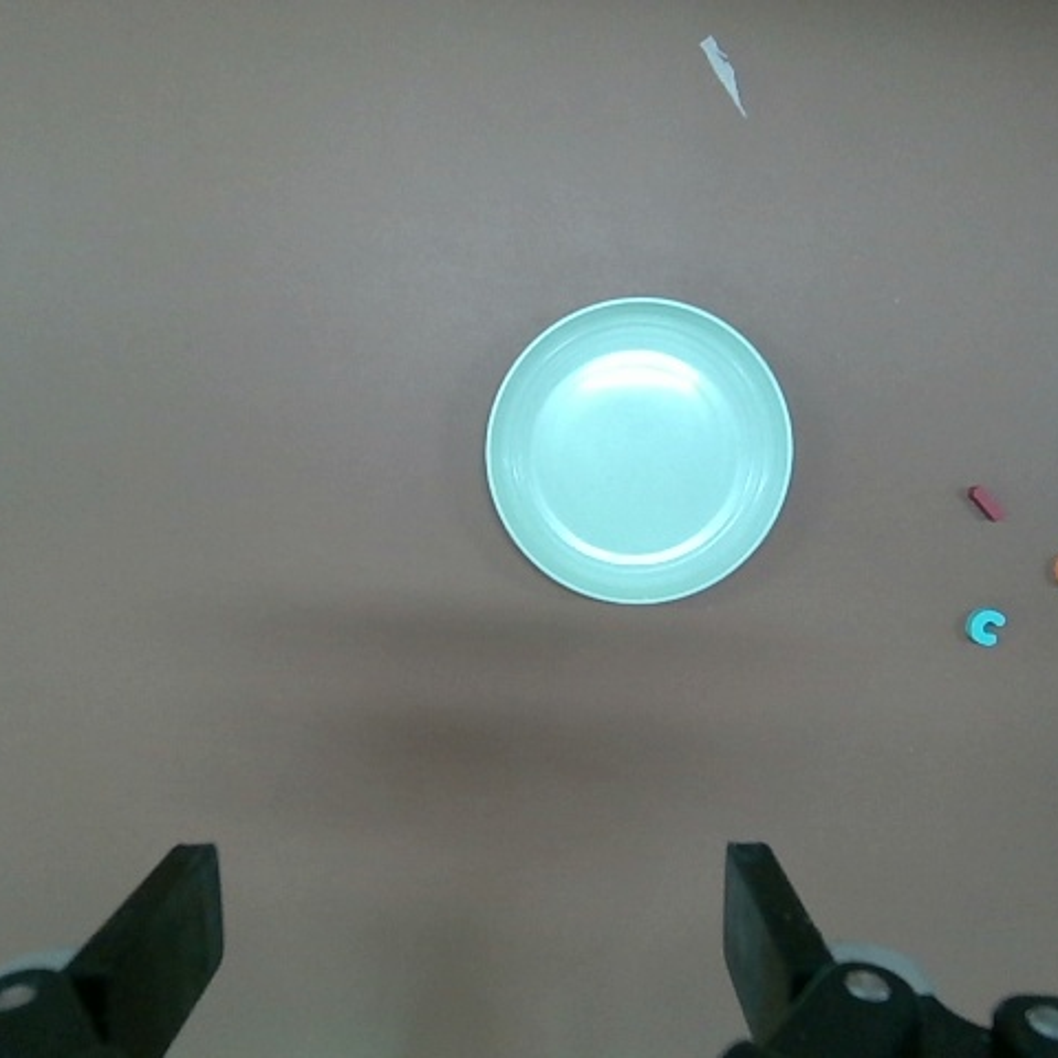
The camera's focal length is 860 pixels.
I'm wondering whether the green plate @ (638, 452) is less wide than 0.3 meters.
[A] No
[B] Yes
B
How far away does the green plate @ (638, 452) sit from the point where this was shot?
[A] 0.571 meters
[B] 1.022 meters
A
